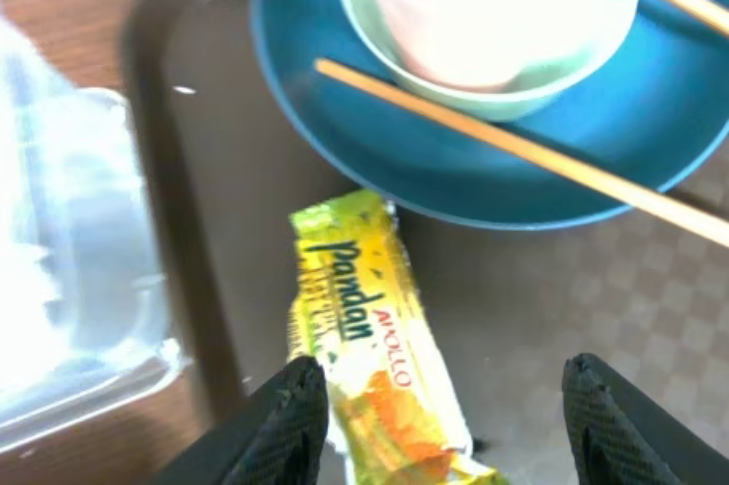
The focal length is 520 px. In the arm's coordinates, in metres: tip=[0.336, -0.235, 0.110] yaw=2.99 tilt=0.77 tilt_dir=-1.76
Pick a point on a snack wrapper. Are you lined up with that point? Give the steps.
Snack wrapper: pixel (398, 434)
Spot straight below the gripper: (426, 375)
Error right in the picture ≈ -0.010 m
Error up in the picture ≈ -0.021 m
Picture right, in the arm's axes = (cos(yaw), sin(yaw)) = (cos(2.99), sin(2.99)) = (-0.989, 0.151)
Picture up, in the arm's axes = (-sin(yaw), cos(yaw)) = (-0.151, -0.989)
Move = error right × picture right + error up × picture up = -0.010 × (-0.989, 0.151) + (-0.021) × (-0.151, -0.989) = (0.013, 0.019) m
Goal = tip + move = (0.336, -0.235) + (0.013, 0.019) = (0.349, -0.216) m
Distance to move = √(0.013² + 0.019²) = 0.023 m
Lined up (within 0.02 m)? 0.023 ≥ 0.02, so no
